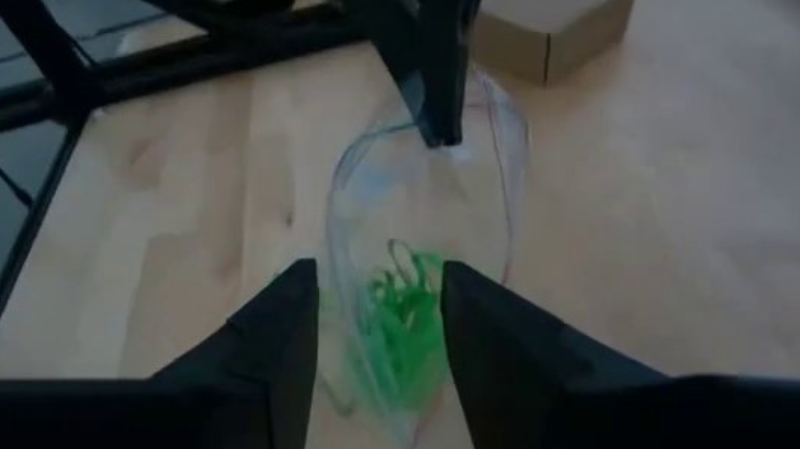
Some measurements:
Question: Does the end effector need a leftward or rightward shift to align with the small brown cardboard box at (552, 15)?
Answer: right

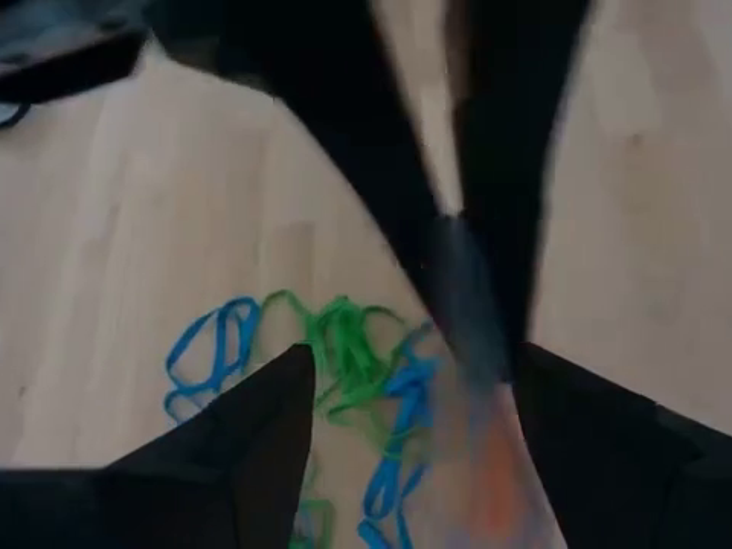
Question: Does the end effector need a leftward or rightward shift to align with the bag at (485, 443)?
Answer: right

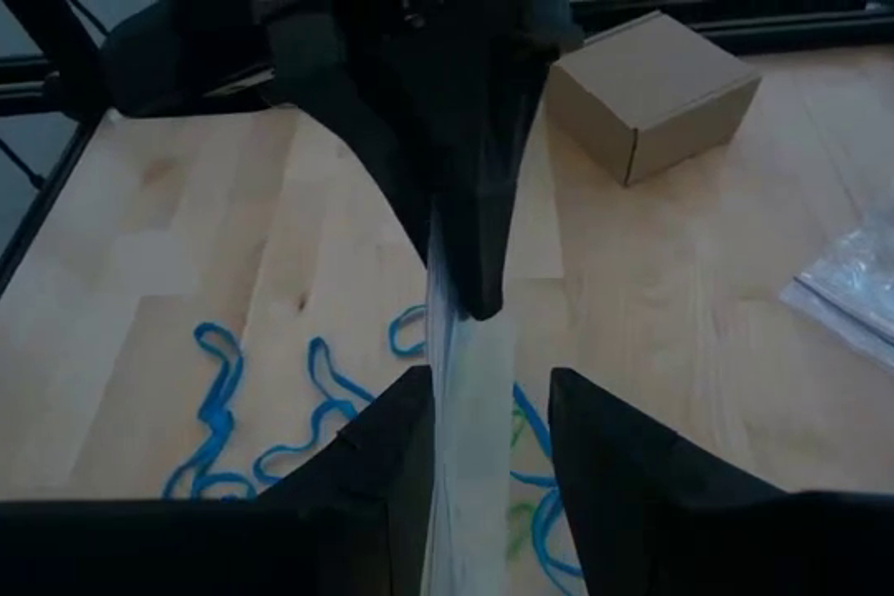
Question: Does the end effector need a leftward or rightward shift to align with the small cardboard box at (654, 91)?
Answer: right

